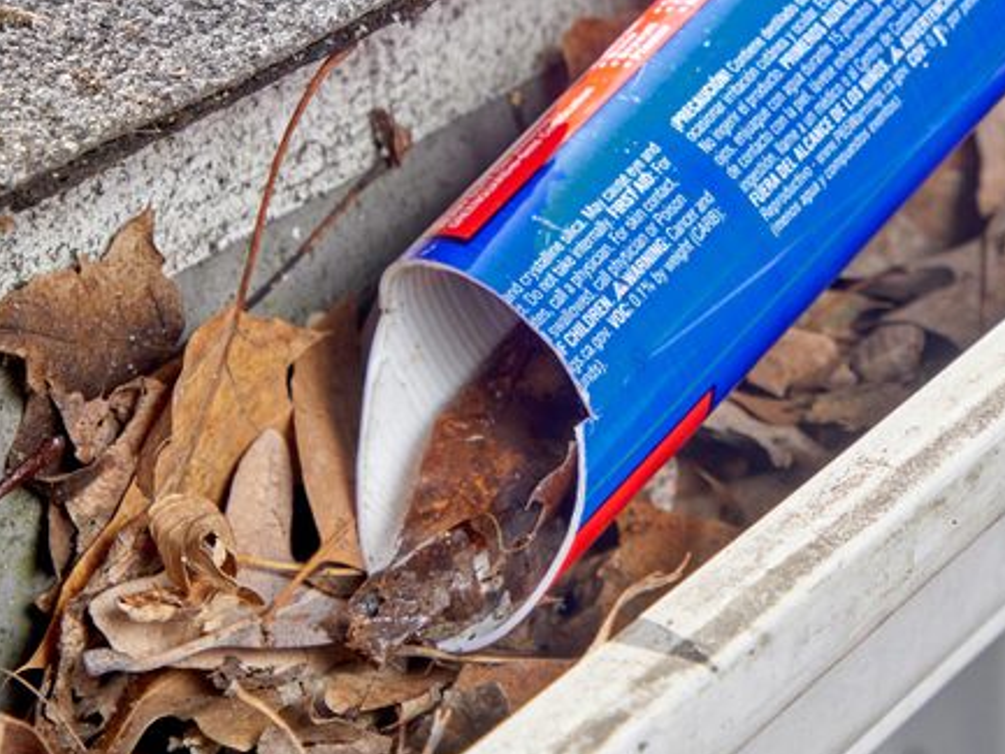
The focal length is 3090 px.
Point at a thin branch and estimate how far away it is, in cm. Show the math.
Pixel: (249, 263)
Endpoints: (165, 490), (328, 54)
Apparent size = √((328 − 165)² + (490 − 54)²) = 465 px
Actual size ≈ 8.3 cm
Distance from the camera = focal length × actual size ÷ apparent size = 3090 × 8.3 ÷ 465 = 55.2 cm
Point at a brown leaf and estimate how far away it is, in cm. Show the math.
Pixel: (479, 502)
Endpoints: (379, 662), (553, 356)
Apparent size = √((553 − 379)² + (662 − 356)²) = 352 px
Actual size ≈ 6.3 cm
Distance from the camera = focal length × actual size ÷ apparent size = 3090 × 6.3 ÷ 352 = 55.3 cm
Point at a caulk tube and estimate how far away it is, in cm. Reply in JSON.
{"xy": [762, 119], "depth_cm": 54.9}
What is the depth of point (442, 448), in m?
0.561
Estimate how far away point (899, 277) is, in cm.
63.5
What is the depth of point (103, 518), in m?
0.545
